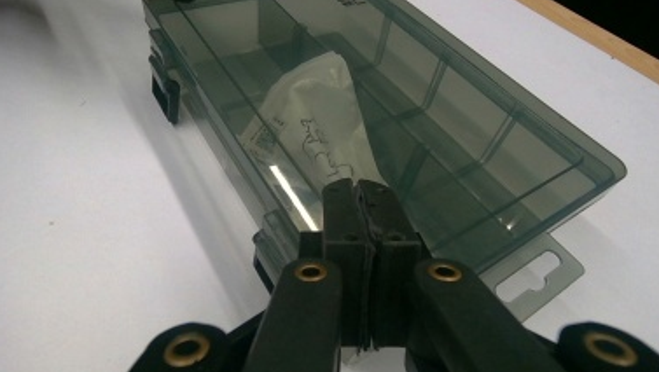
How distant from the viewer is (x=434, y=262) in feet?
0.247

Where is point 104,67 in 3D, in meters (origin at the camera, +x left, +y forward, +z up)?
(0.132, 0.218, 0.070)

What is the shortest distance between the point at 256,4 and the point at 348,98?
0.101m

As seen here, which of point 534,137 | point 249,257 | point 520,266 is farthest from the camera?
point 534,137

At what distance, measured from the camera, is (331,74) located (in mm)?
169

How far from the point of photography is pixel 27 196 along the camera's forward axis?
15.8 cm

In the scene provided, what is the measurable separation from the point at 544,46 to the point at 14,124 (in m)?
0.362

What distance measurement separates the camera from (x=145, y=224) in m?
0.158

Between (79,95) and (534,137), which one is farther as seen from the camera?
(79,95)

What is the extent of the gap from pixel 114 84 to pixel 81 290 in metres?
0.124

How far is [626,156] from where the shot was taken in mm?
235

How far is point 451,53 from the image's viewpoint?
0.202 metres

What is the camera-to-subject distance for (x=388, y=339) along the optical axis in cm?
8.2

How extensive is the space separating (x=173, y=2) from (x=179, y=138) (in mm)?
73

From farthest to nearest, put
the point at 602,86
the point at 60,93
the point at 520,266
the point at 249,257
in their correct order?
the point at 602,86 → the point at 60,93 → the point at 249,257 → the point at 520,266

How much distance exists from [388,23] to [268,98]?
11.0cm

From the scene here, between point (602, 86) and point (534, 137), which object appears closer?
point (534, 137)

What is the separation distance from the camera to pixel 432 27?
0.211 metres

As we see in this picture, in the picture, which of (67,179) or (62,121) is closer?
(67,179)

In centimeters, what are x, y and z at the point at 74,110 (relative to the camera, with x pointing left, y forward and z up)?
(13.3, 19.3, 3.9)

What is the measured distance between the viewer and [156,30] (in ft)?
0.603

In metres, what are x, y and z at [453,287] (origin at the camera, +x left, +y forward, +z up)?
(-0.022, 0.068, -0.018)

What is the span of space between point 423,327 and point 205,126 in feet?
0.470
